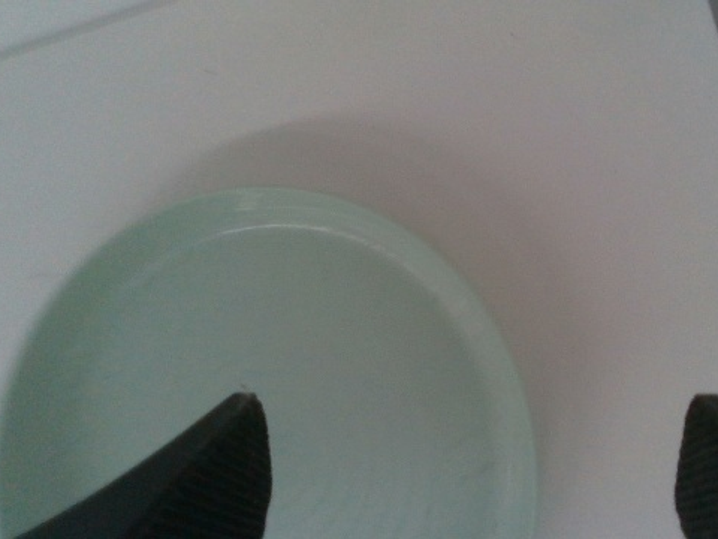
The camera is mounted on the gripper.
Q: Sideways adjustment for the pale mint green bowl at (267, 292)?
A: About 6.6 cm to the left.
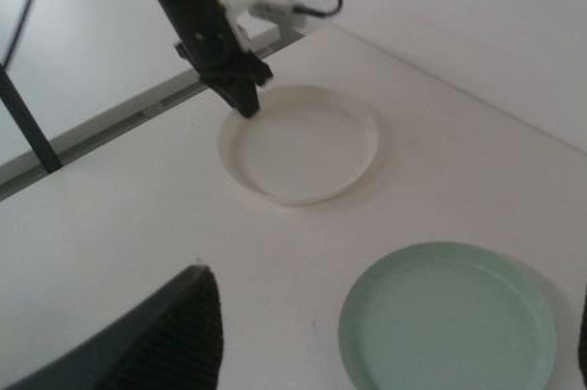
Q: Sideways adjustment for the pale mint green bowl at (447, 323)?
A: About 6.0 cm to the right.
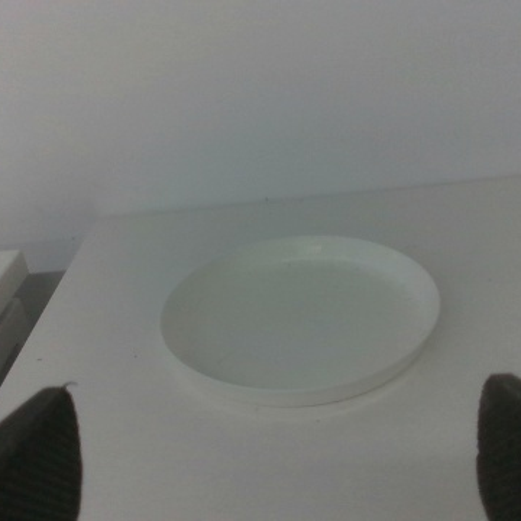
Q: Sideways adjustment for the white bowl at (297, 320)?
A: About 2.4 cm to the right.
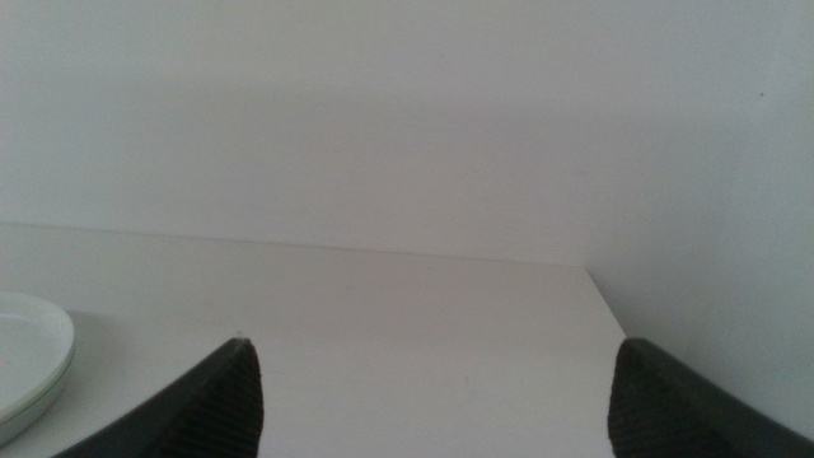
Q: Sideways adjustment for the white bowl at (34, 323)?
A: About 28.5 cm to the left.
